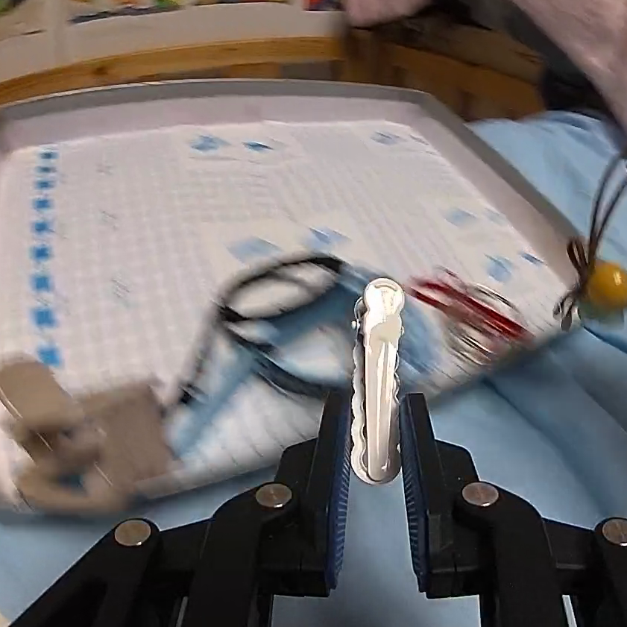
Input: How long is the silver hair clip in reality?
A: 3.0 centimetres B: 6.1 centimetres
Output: B
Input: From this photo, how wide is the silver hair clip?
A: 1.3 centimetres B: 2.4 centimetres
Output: A
